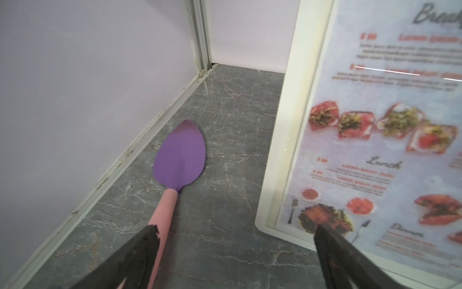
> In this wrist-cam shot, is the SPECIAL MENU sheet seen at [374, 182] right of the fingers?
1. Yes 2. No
1.
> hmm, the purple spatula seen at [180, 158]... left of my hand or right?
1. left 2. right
1.
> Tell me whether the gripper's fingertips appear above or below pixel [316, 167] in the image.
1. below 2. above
1.
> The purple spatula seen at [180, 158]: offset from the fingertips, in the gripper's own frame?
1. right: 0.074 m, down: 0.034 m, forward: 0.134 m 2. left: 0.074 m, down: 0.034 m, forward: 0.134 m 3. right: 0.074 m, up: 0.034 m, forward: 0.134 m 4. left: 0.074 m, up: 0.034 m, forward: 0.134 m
2.
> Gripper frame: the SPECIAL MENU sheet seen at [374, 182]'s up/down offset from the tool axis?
up: 0.018 m
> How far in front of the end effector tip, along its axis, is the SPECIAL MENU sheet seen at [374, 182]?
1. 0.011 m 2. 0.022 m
2.
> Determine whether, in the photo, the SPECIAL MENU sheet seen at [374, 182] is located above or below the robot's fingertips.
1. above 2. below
1.
